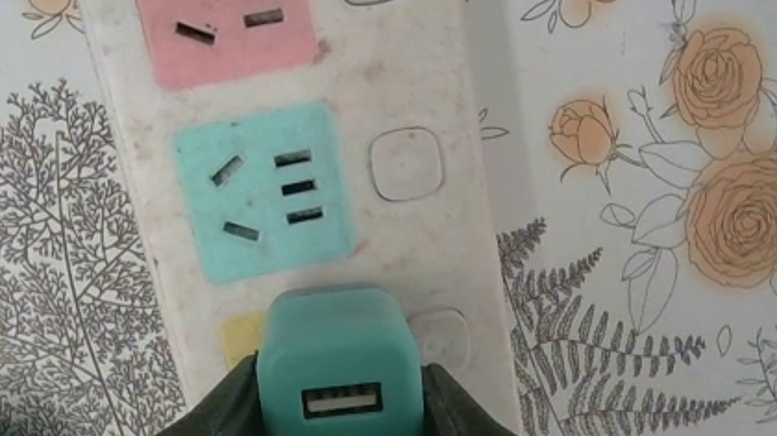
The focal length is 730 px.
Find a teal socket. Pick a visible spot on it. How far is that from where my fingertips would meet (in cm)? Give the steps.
Where the fingertips would meet: pixel (344, 377), depth ~ 14.9 cm
Teal socket: pixel (339, 355), depth ~ 11.4 cm
Forward = object depth - fingertip depth = 11.4 - 14.9 = -3.5 cm
Right of the fingertips ~ 0.0 cm
Down from the fingertips ~ -0.8 cm
Distance = sqrt(forward**2 + right**2 + down**2) = sqrt((-3.5)**2 + 0.0**2 + (-0.8)**2) = 3.6 cm
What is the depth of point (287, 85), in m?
0.152
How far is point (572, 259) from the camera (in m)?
0.202
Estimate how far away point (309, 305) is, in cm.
13.6
